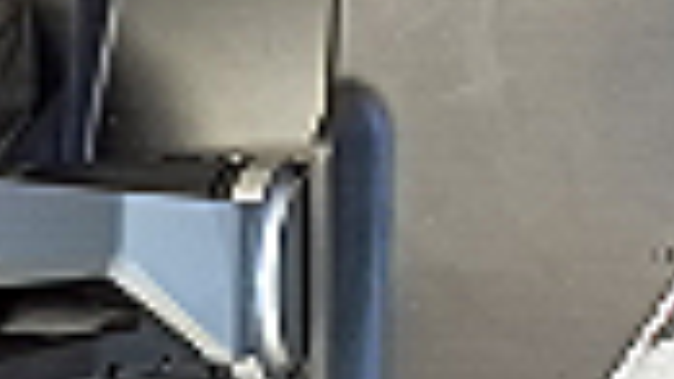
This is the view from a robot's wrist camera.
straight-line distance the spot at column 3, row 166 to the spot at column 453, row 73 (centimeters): 25.7
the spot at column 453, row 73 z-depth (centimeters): 38.6
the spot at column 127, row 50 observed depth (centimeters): 48.8
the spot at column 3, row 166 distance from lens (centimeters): 39.5
